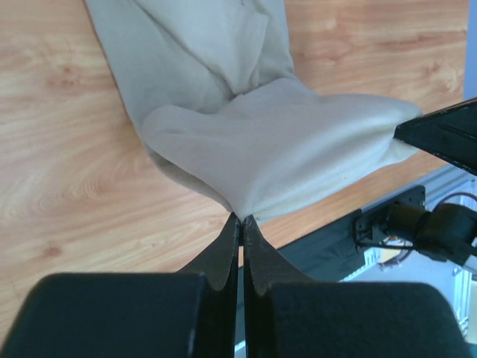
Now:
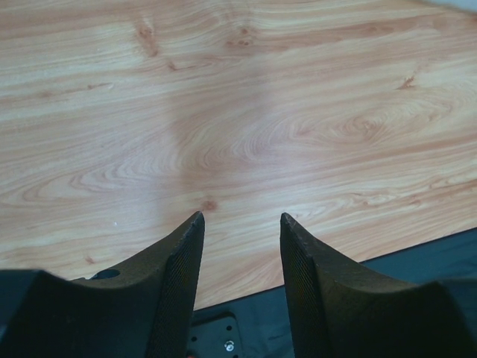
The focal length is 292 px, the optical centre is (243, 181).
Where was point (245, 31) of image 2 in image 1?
[68, 70]
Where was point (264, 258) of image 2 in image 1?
hidden
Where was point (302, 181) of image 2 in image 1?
[154, 212]
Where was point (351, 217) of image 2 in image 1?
[209, 237]
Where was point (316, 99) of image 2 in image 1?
hidden
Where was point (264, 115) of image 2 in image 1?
[104, 153]
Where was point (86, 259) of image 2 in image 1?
out of view
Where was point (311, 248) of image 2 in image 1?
on the gripper
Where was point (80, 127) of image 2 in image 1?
out of view
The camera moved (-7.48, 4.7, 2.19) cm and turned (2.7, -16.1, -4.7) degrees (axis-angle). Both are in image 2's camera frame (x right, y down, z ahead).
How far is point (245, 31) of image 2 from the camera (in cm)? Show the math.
Same point in image 1: (68, 70)
Lens distortion: small
Without the rotation = (68, 70) rotated by (-2.7, 16.1, 4.7) degrees = (175, 87)
Parallax in x = 175 − 245 = -70 px
Pixels from centre = 175 − 243 = -68 px
Depth = (focal length × move right − pixels from centre × move ahead) / parallax = (292 × (-7.48) − (-68) × 2.19) / (-70) = (-2184.16 − (-148.92)) / (-70) = -2035.24 / (-70) = 29.1 cm
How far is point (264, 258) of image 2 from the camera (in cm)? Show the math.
Same point in image 1: hidden, so can't triangulate
Depth by eye ≈ 33.2 cm
